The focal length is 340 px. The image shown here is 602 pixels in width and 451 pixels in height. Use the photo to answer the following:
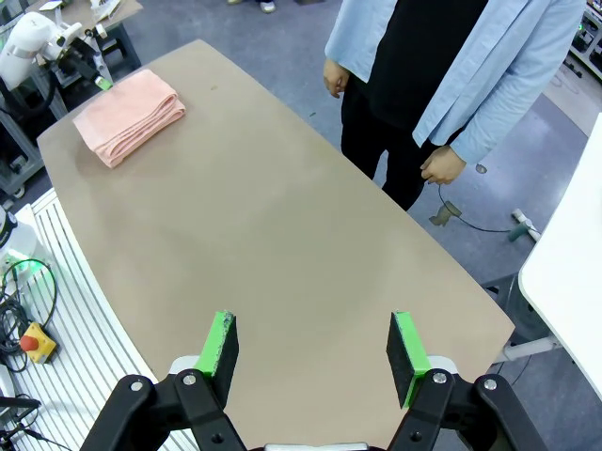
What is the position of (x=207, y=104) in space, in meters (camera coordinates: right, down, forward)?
(-0.244, -0.323, 0.808)

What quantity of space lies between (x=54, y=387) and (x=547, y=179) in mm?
2737

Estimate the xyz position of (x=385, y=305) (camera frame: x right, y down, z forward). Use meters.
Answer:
(0.155, 0.141, 0.620)

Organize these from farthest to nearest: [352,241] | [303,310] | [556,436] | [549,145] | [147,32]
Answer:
[147,32]
[549,145]
[556,436]
[352,241]
[303,310]

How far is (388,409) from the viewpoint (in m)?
0.538

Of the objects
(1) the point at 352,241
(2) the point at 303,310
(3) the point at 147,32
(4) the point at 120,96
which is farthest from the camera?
(3) the point at 147,32

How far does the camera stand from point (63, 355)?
65.8cm

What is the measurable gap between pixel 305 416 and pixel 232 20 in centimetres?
280.9

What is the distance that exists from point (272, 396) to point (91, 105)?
0.795 m

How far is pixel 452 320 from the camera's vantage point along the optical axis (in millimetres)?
614

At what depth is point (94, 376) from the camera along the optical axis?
648 mm

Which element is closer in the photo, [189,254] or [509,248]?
[189,254]

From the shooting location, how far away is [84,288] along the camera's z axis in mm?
737

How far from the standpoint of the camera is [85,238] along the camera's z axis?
63.9 cm

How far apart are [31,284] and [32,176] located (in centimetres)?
155.5

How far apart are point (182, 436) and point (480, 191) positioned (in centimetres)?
189.9

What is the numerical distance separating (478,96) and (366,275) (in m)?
0.421

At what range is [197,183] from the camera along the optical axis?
70.9cm

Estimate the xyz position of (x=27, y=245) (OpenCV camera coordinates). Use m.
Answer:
(-0.758, 0.040, 0.721)

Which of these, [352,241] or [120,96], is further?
[120,96]

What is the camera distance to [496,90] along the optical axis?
0.552 m

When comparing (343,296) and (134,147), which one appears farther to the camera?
(134,147)

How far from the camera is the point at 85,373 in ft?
2.125
